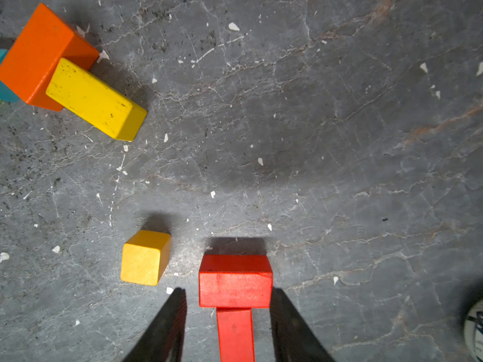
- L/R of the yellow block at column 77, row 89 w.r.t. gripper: Left
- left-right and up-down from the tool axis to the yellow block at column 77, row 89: Left 0.112 meters, up 0.078 meters
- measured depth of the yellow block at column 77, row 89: 0.145 meters
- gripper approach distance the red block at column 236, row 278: 0.051 meters
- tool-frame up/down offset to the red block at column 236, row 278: Down 0.049 meters
